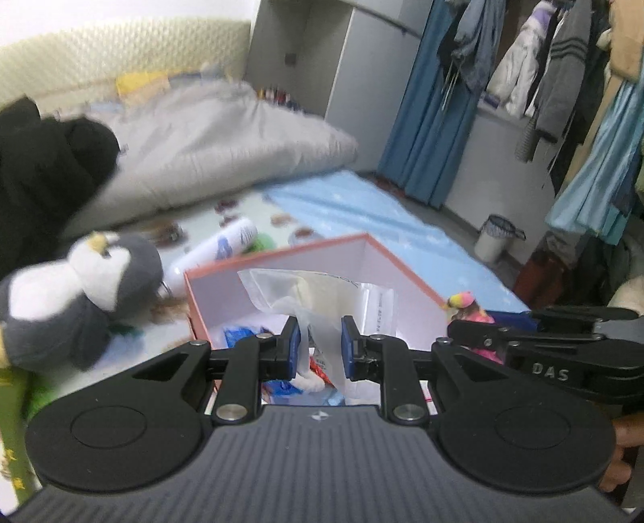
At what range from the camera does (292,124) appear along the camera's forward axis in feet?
3.326

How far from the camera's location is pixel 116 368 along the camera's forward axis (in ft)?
1.058

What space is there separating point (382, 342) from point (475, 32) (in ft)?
4.658

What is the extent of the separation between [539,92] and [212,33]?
69.92 inches

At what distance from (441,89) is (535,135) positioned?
2.871 feet

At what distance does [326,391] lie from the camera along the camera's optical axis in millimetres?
349

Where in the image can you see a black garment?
[44,169]

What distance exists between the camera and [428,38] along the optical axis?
1.735 metres

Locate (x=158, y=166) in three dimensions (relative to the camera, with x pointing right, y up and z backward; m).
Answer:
(-0.334, 0.177, -0.533)

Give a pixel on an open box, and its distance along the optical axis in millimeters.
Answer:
(403,278), 458 millimeters

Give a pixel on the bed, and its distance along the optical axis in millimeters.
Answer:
[362, 209], 810 millimeters

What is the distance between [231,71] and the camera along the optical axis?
1575 millimetres

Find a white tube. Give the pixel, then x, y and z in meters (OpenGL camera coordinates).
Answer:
[217,250], at (-0.178, 0.005, -0.496)

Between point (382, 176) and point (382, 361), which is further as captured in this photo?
point (382, 176)

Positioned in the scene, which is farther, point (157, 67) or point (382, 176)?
point (382, 176)

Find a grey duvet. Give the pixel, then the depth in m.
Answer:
(226, 149), 0.666 m

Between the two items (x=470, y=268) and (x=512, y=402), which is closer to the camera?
(x=512, y=402)

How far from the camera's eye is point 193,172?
22.90 inches

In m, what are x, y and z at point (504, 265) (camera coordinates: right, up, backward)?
(1.331, -0.093, -1.907)

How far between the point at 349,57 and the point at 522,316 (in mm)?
1874

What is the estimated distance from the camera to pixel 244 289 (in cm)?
41.6

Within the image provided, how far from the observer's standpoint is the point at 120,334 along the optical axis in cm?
36.5

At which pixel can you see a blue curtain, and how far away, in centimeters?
(431,129), 199.1 centimeters
